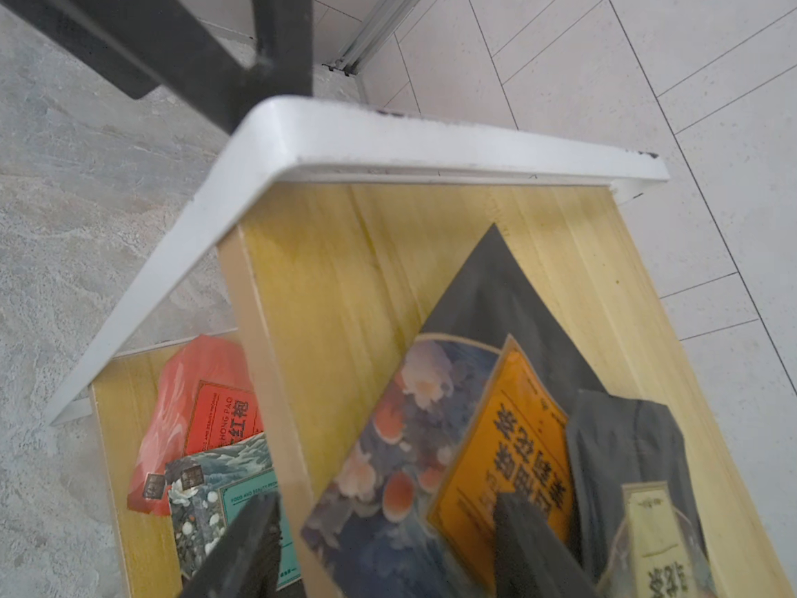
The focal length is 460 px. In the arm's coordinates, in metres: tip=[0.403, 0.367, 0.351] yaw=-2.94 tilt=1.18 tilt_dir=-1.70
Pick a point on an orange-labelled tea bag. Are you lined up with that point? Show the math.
Orange-labelled tea bag: pixel (466, 454)
Going straight down, the gripper lands at: (387, 514)
Gap right in the image ≈ 0.007 m
Gap up in the image ≈ 0.009 m
Image right, in the arm's axes = (cos(yaw), sin(yaw)) = (cos(-2.94), sin(-2.94)) = (-0.980, -0.200)
Image up, in the arm's axes = (-sin(yaw), cos(yaw)) = (0.200, -0.980)
Move = gap right × image right + gap up × image up = 0.007 × (-0.980, -0.200) + 0.009 × (0.200, -0.980) = (-0.005, -0.010) m
Target = tip + move = (0.403, 0.367) + (-0.005, -0.010) = (0.398, 0.357) m
Distance to move = √((-0.005)² + (-0.010)²) = 0.011 m
Lined up (within 0.02 m)? 0.011 < 0.02, so yes
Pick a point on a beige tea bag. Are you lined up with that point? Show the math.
Beige tea bag: pixel (664, 554)
Going straight down, the gripper lands at: (387, 514)
Gap right in the image ≈ 0.079 m
Gap up in the image ≈ -0.005 m
Image right, in the arm's axes = (cos(yaw), sin(yaw)) = (cos(-2.94), sin(-2.94)) = (-0.980, -0.200)
Image up, in the arm's axes = (-sin(yaw), cos(yaw)) = (0.200, -0.980)
Move = gap right × image right + gap up × image up = 0.079 × (-0.980, -0.200) + (-0.005) × (0.200, -0.980) = (-0.078, -0.011) m
Target = tip + move = (0.403, 0.367) + (-0.078, -0.011) = (0.325, 0.356) m
Distance to move = √((-0.078)² + (-0.011)²) = 0.079 m
Lined up (within 0.02 m)? 0.079 ≥ 0.02, so no
